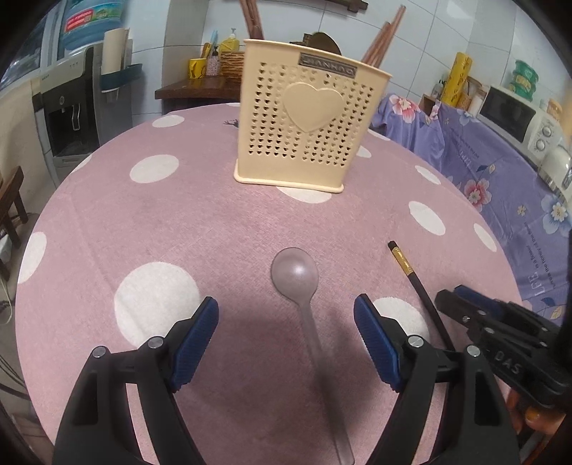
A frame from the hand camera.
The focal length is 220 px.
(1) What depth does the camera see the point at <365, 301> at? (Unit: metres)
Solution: 0.103
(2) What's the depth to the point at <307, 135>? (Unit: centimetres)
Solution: 20.0
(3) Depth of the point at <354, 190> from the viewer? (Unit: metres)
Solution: 0.270
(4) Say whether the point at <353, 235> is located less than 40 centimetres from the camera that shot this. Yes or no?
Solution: yes
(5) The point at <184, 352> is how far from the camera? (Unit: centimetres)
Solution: 6.9
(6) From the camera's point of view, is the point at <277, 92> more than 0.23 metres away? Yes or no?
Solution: no
